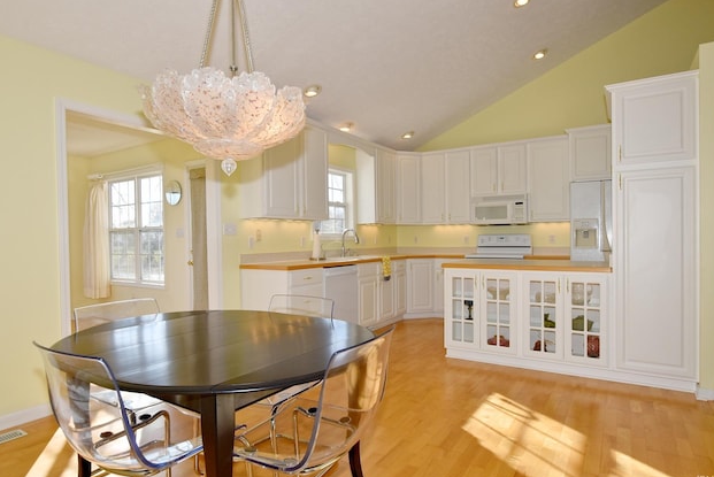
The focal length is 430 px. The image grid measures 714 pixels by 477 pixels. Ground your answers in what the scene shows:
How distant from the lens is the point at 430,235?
6.32 meters

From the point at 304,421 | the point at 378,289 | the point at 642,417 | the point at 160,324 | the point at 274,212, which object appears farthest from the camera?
the point at 378,289

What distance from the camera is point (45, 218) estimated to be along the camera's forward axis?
2763mm

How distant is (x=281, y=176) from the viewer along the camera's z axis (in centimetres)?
407

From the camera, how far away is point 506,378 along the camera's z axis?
3337mm

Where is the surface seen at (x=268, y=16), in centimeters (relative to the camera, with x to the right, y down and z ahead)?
(-61, -154, 297)

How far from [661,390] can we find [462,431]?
1695 millimetres

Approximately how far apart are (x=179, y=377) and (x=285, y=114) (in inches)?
51.6

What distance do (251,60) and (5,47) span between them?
1706 mm

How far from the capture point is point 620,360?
3206mm

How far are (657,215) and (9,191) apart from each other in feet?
14.1

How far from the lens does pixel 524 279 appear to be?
353cm

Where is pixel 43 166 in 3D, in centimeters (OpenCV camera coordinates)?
(-202, -47, 275)

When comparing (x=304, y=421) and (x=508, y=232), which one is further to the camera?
(x=508, y=232)

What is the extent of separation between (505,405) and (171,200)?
418 centimetres

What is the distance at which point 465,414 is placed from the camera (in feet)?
8.79

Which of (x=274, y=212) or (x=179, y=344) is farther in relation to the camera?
(x=274, y=212)

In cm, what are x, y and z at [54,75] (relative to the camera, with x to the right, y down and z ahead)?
(-197, -106, 279)

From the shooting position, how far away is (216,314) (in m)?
2.37

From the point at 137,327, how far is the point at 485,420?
2033 mm

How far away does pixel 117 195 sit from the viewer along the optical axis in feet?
19.8

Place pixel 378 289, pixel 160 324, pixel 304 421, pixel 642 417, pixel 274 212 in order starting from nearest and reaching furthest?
pixel 304 421
pixel 160 324
pixel 642 417
pixel 274 212
pixel 378 289
